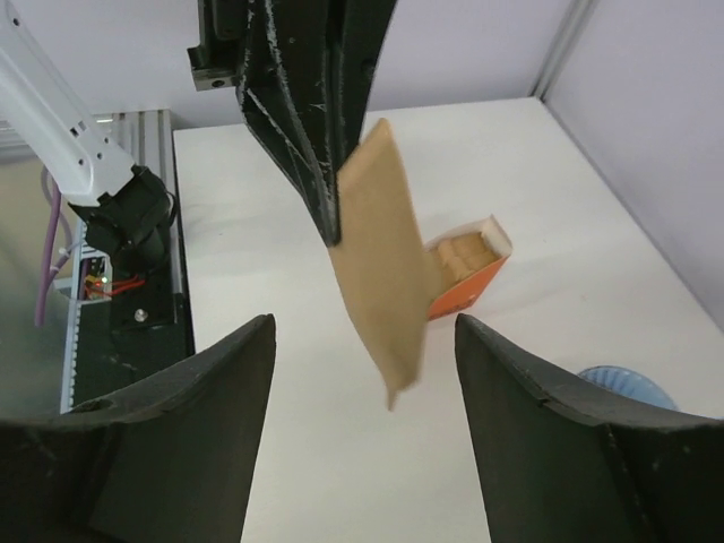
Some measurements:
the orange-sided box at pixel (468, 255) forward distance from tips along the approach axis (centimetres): 25
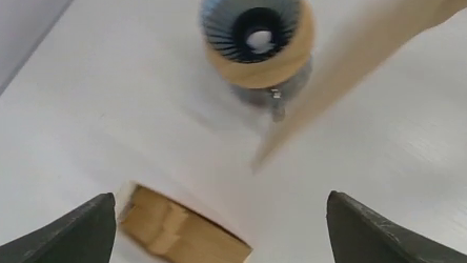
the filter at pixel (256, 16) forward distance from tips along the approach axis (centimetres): 32
